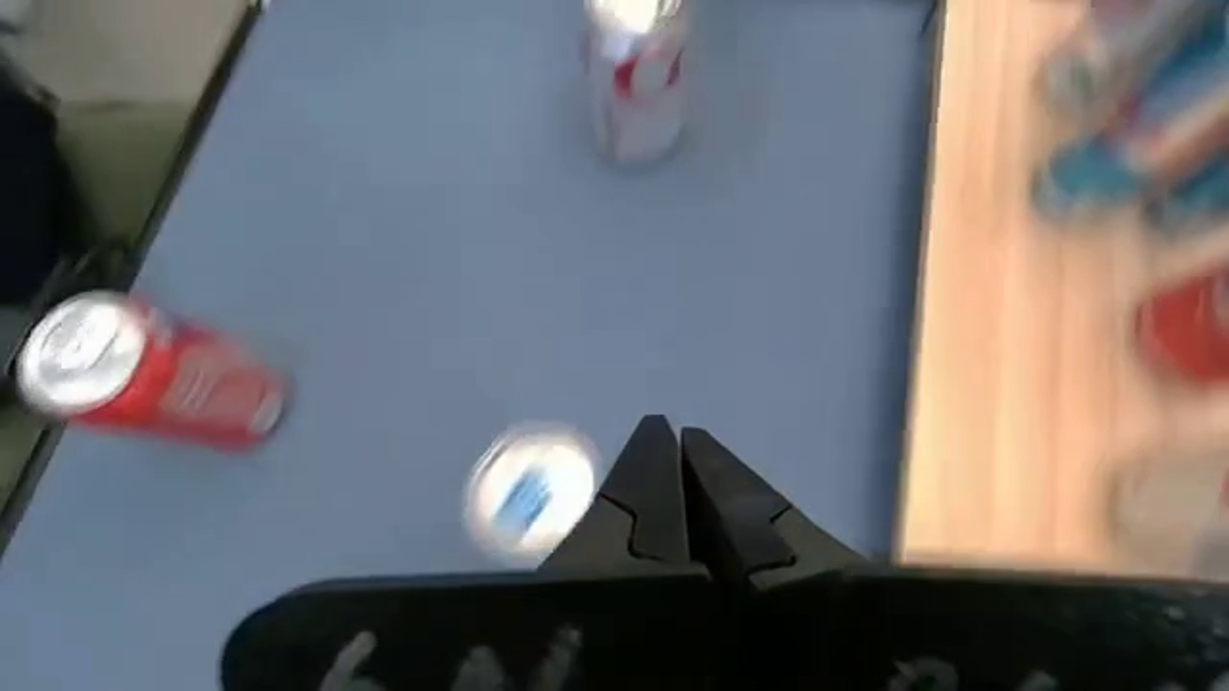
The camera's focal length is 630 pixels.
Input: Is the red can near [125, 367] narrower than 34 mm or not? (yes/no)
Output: no
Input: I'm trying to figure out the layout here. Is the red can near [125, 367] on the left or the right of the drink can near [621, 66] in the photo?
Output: left
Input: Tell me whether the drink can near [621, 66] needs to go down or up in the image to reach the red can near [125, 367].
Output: down
